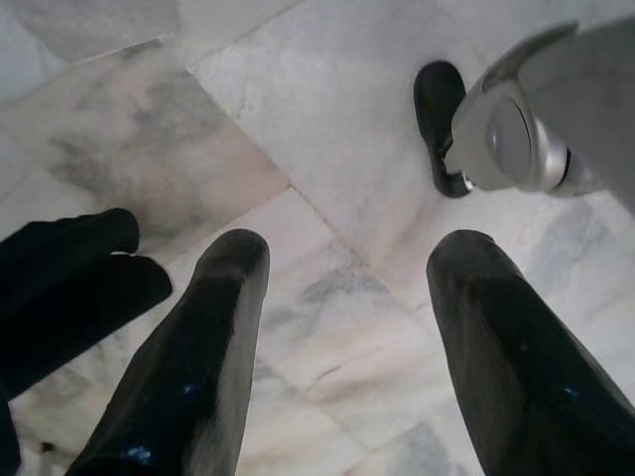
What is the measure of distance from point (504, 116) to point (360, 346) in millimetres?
530

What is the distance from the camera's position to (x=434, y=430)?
2.516 feet

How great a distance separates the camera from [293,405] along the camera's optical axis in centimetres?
78.0

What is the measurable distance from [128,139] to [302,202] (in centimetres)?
29.0

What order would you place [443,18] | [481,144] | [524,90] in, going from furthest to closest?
1. [443,18]
2. [481,144]
3. [524,90]

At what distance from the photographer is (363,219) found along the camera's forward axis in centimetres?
63.0

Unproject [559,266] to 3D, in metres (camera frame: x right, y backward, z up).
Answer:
(0.381, -0.633, -0.041)

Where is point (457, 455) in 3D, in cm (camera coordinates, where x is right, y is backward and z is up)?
(27.2, -78.3, -42.4)

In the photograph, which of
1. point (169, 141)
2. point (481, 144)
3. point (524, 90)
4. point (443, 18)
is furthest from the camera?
point (169, 141)

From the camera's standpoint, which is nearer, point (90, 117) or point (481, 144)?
point (481, 144)

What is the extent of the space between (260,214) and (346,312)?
224mm

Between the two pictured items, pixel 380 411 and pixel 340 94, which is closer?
pixel 340 94

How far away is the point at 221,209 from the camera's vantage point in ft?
2.122

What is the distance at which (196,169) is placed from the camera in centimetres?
62.7

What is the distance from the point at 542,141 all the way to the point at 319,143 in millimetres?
394

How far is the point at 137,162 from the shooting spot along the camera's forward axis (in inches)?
24.94

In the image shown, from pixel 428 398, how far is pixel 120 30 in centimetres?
78.7

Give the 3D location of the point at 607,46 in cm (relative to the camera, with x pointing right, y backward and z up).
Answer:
(13.7, -18.9, 9.3)

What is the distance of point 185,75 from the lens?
57.9 cm

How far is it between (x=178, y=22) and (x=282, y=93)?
0.174 meters

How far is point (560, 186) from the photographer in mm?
249

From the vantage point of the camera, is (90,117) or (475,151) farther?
(90,117)

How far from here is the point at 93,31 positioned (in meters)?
0.570
